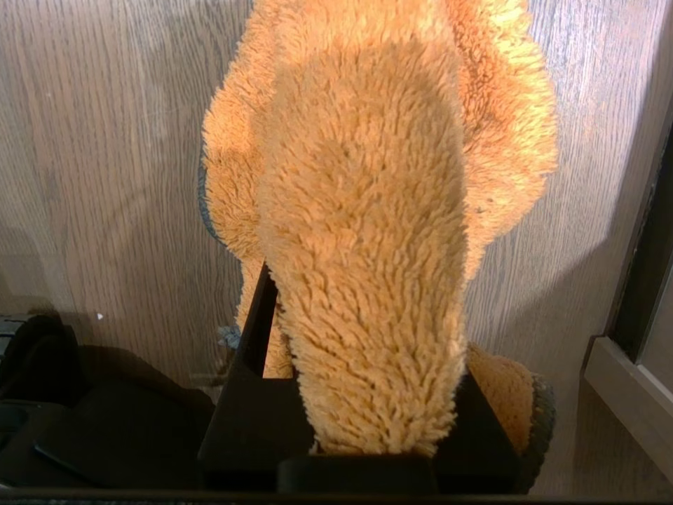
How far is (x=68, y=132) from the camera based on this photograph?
426 mm

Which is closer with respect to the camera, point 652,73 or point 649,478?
point 652,73

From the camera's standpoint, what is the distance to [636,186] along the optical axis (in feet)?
1.527

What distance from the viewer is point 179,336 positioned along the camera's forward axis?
53.1 centimetres

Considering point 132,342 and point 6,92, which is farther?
point 132,342

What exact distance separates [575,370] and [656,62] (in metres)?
0.343

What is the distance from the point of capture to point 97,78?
0.405m

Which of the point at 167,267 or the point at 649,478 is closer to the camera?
the point at 167,267

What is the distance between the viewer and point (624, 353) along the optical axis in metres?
0.519

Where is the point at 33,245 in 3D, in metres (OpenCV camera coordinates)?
(-0.341, -0.007, 0.478)

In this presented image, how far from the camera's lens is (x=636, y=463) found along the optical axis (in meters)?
0.627

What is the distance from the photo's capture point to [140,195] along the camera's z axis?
45.6cm

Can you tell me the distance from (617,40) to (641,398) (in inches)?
13.60

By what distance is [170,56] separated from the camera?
39.6 cm

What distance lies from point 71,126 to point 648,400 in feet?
2.082

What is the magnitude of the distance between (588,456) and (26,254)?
2.465 ft

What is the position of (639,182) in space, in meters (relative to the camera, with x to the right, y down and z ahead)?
(0.294, -0.069, 0.464)

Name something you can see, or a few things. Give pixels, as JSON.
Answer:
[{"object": "orange cloth", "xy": [365, 231]}]
